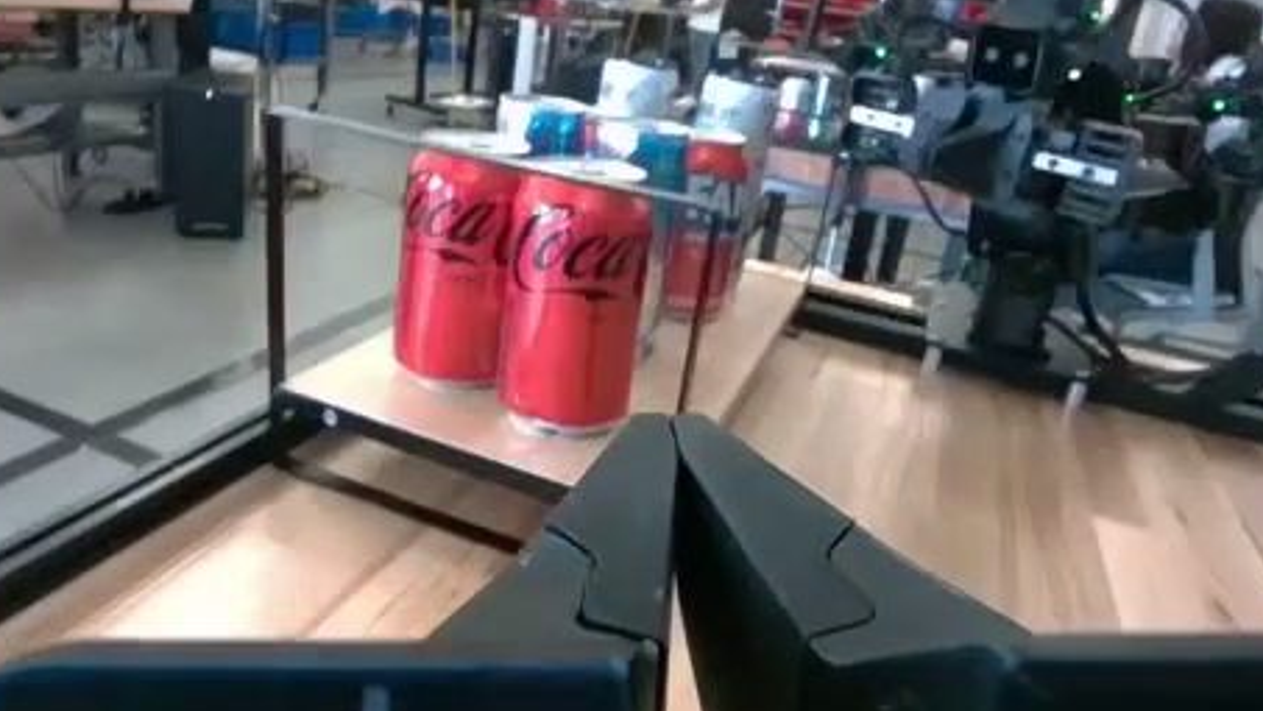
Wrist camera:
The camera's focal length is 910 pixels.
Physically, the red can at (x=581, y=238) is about 12.6 centimeters in length.
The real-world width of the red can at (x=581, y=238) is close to 6.0 centimeters.
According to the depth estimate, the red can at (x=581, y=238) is 39.9 centimeters from the camera.
